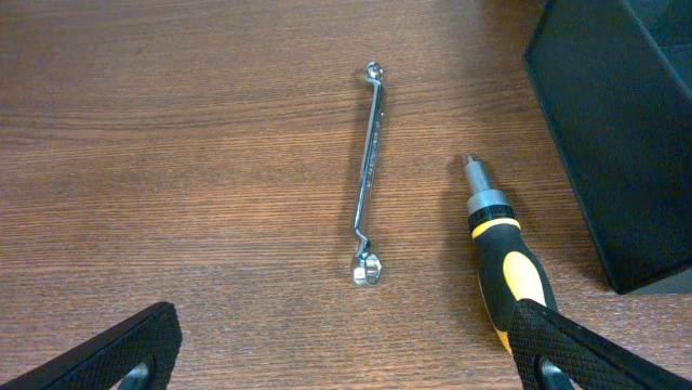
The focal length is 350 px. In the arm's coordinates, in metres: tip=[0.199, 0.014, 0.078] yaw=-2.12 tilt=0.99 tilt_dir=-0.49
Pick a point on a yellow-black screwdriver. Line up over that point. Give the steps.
Yellow-black screwdriver: at (508, 275)
Going straight down, the gripper lands at: (360, 357)
Offset right in the image ≈ 0.070 m
Offset up in the image ≈ 0.031 m
Image right, in the arm's axes = (cos(yaw), sin(yaw)) = (cos(-2.12), sin(-2.12)) = (-0.522, -0.853)
Image up, in the arm's axes = (-sin(yaw), cos(yaw)) = (0.853, -0.522)
Move = offset right × image right + offset up × image up = 0.070 × (-0.522, -0.853) + 0.031 × (0.853, -0.522) = (-0.010, -0.076) m
New position = tip + move = (0.199, 0.014) + (-0.010, -0.076) = (0.189, -0.062) m
Distance to move = √((-0.010)² + (-0.076)²) = 0.077 m
Lined up to begin with (within 0.02 m)? 0.077 ≥ 0.02, so no
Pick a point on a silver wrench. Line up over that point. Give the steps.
Silver wrench: at (370, 174)
Going straight down, the gripper lands at: (360, 357)
Offset right in the image ≈ 0.007 m
Offset up in the image ≈ 0.107 m
Image right, in the arm's axes = (cos(yaw), sin(yaw)) = (cos(-2.12), sin(-2.12)) = (-0.522, -0.853)
Image up, in the arm's axes = (-sin(yaw), cos(yaw)) = (0.853, -0.522)
Move = offset right × image right + offset up × image up = 0.007 × (-0.522, -0.853) + 0.107 × (0.853, -0.522) = (0.088, -0.062) m
New position = tip + move = (0.199, 0.014) + (0.088, -0.062) = (0.287, -0.048) m
Distance to move = √(0.088² + (-0.062)²) = 0.108 m
Lined up to begin with (within 0.02 m)? 0.108 ≥ 0.02, so no
